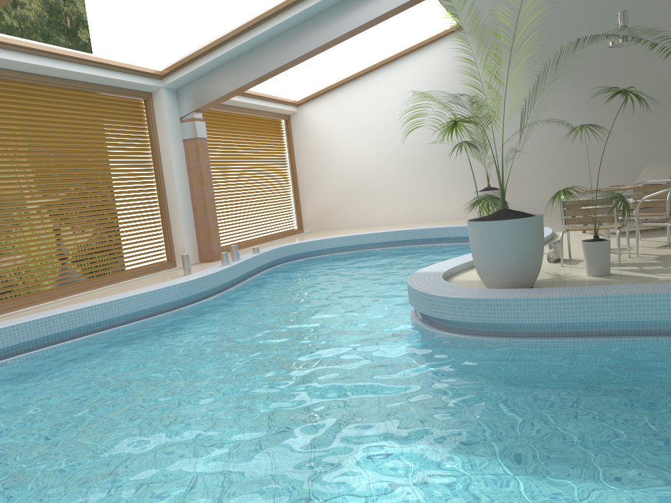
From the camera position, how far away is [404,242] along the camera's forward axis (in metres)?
11.8

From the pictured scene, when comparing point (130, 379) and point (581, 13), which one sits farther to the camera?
point (581, 13)

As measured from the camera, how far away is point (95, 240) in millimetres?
8856

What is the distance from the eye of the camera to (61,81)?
26.8 ft

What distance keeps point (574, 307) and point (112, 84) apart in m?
7.60

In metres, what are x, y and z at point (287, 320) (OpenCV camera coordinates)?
(-0.51, 0.73, 6.18)

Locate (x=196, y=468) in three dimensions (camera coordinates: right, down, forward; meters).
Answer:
(-0.71, 1.11, 2.98)

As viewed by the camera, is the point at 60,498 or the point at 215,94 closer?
the point at 60,498

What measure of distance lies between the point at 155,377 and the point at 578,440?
10.5 ft

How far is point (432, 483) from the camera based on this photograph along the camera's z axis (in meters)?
2.58

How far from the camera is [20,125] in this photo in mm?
7795

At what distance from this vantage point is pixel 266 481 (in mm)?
2772

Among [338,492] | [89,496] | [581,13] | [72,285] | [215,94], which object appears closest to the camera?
[338,492]

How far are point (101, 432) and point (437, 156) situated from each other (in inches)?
442

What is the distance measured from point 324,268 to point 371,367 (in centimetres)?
562

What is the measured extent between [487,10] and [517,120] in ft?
7.97

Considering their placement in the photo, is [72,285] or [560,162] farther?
[560,162]

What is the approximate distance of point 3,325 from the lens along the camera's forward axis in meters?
5.87

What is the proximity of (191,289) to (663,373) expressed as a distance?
5725 millimetres

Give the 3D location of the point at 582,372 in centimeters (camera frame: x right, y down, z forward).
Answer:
(157, 77, 372)

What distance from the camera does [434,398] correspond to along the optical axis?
3.57 meters

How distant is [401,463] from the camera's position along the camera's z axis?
110 inches

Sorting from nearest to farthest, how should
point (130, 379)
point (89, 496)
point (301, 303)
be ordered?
point (89, 496) → point (130, 379) → point (301, 303)
